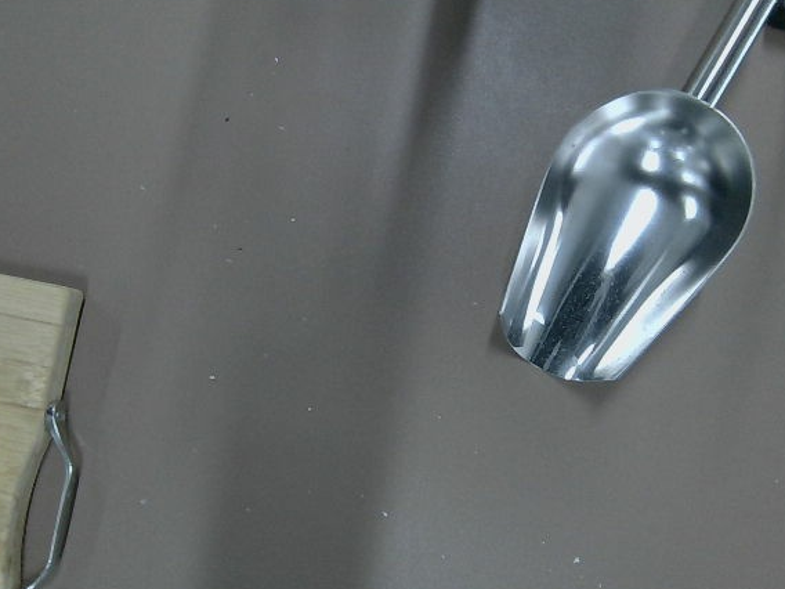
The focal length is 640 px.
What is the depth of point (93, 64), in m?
0.36
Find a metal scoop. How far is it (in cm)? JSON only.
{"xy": [629, 260], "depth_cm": 31.9}
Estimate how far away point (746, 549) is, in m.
0.34
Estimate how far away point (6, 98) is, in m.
0.36
